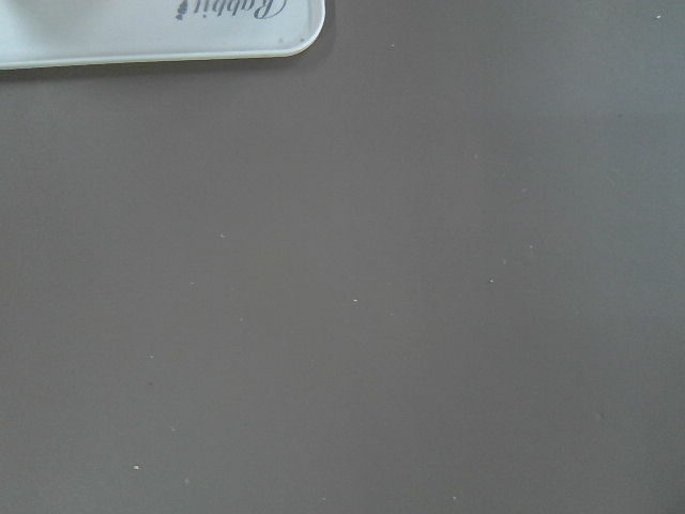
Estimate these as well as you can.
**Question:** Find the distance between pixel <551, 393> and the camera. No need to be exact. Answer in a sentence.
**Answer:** It's about 0.39 m away.

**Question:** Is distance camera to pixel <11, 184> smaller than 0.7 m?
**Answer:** yes

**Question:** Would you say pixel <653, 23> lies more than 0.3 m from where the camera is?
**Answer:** yes

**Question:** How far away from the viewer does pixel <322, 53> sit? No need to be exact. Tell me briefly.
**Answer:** Close to 0.40 m.

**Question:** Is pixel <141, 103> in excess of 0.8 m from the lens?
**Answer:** no

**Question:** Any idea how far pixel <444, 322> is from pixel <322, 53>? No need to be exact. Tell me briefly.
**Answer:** Straight line: 0.24 m.

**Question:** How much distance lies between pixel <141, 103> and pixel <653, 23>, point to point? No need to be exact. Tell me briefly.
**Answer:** Just about 0.43 m.

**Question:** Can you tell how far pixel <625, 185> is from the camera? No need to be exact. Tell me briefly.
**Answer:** Maybe 0.41 m.

